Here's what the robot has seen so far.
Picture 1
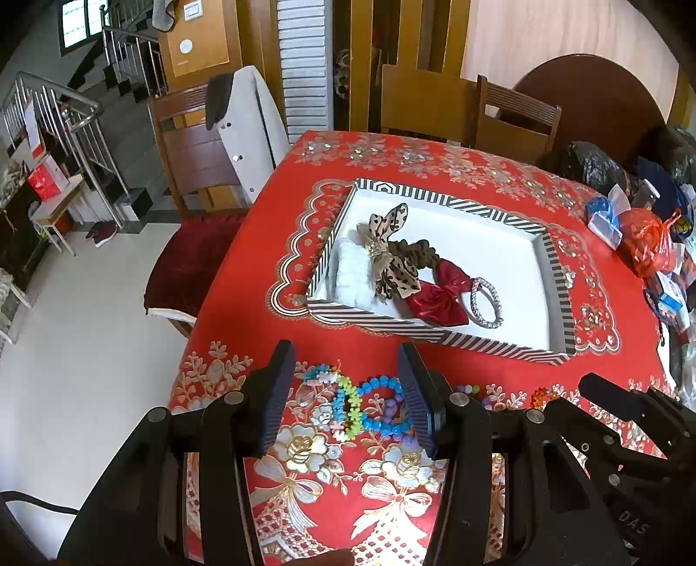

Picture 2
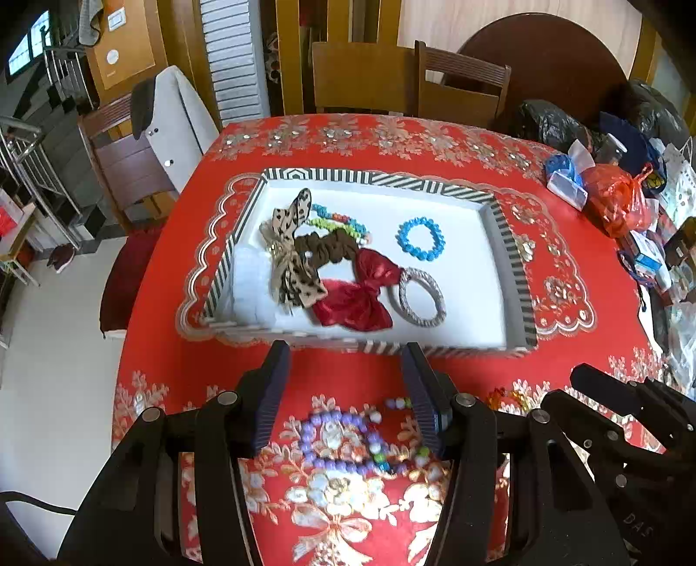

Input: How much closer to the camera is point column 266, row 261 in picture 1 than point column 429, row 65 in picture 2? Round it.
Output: 29 cm
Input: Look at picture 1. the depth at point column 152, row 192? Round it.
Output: 167 cm
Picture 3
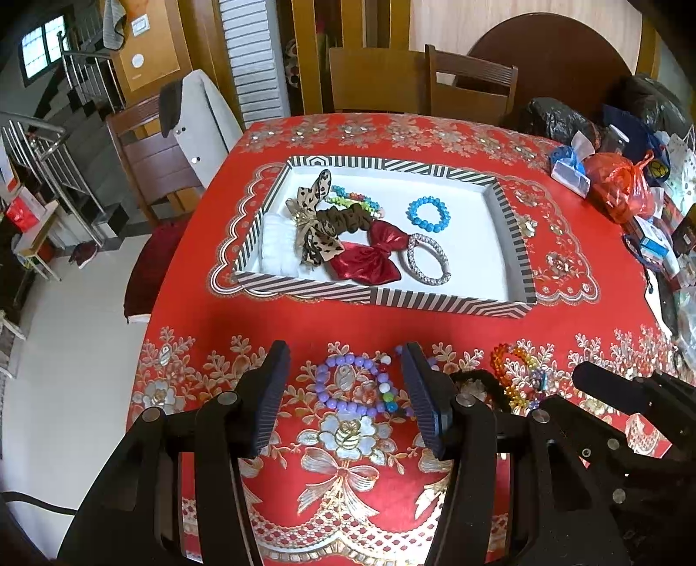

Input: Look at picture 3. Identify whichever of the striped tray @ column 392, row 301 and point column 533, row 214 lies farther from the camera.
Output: point column 533, row 214
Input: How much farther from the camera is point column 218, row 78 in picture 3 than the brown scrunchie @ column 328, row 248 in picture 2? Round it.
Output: 45 cm
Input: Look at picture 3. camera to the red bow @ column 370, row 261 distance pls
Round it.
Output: 28 cm
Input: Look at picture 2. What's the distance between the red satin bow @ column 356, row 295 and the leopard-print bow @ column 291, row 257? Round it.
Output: 8 cm
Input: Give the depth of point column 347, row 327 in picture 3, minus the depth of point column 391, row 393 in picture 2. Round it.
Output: 4 cm
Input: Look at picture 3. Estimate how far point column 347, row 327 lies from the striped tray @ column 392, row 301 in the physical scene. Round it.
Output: 5 cm
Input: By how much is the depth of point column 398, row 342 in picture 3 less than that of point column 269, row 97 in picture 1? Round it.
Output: 41 cm
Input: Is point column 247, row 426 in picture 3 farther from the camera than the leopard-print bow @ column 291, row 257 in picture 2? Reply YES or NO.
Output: NO
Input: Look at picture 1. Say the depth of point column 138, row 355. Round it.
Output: 99 cm
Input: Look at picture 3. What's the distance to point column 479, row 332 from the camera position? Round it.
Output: 26 cm
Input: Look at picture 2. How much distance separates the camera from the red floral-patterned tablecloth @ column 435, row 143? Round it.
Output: 46 cm
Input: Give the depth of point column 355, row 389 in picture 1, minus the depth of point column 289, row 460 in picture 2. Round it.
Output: 4 cm
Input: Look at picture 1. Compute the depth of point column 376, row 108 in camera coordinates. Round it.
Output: 92 cm
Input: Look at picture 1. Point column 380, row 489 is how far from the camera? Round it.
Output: 19 cm
